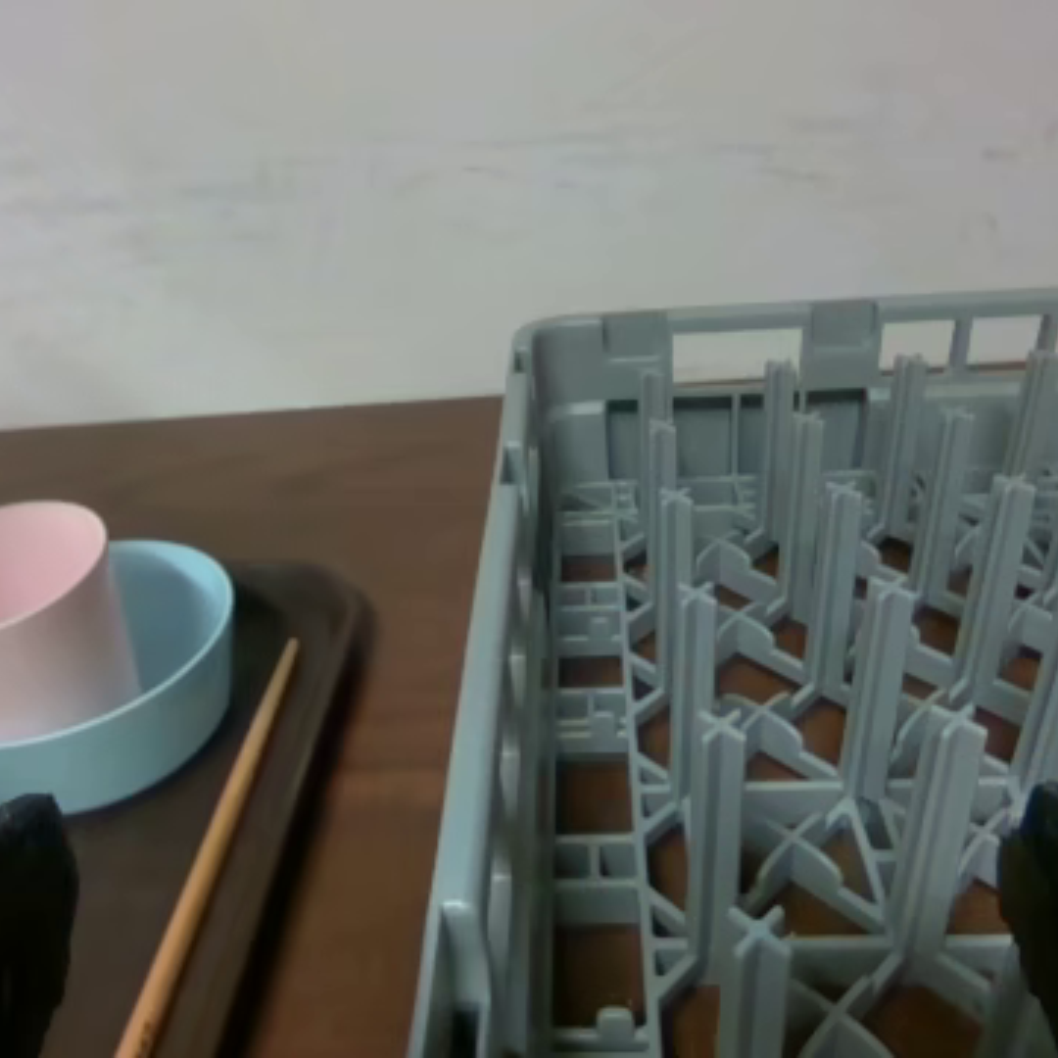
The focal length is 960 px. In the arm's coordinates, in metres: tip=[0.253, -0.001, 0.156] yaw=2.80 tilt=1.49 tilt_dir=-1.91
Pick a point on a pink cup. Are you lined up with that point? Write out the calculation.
Pink cup: pixel (45, 662)
Going straight down, the gripper lands: below the picture
Offset right in the picture ≈ -0.155 m
Offset up in the picture ≈ 0.165 m
Picture right, in the arm's axes = (cos(yaw), sin(yaw)) = (cos(2.80), sin(2.80)) = (-0.942, 0.335)
Picture up, in the arm's axes = (-sin(yaw), cos(yaw)) = (-0.335, -0.942)
Move = offset right · picture right + offset up · picture up = -0.155 · (-0.942, 0.335) + 0.165 · (-0.335, -0.942) = (0.091, -0.207) m
New position = tip + move = (0.253, -0.001) + (0.091, -0.207) = (0.344, -0.208) m
Length of the move = √(0.091² + (-0.207)²) = 0.226 m
Lined up (within 0.02 m)? 0.226 ≥ 0.02, so no
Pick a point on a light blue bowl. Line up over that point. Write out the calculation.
Light blue bowl: pixel (104, 759)
Going straight down, the gripper lands: below the picture
Offset right in the picture ≈ -0.151 m
Offset up in the picture ≈ 0.167 m
Picture right, in the arm's axes = (cos(yaw), sin(yaw)) = (cos(2.80), sin(2.80)) = (-0.942, 0.335)
Picture up, in the arm's axes = (-sin(yaw), cos(yaw)) = (-0.335, -0.942)
Move = offset right · picture right + offset up · picture up = -0.151 · (-0.942, 0.335) + 0.167 · (-0.335, -0.942) = (0.086, -0.208) m
New position = tip + move = (0.253, -0.001) + (0.086, -0.208) = (0.339, -0.209) m
Length of the move = √(0.086² + (-0.208)²) = 0.225 m
Lined up to begin with (within 0.02 m)? 0.225 ≥ 0.02, so no
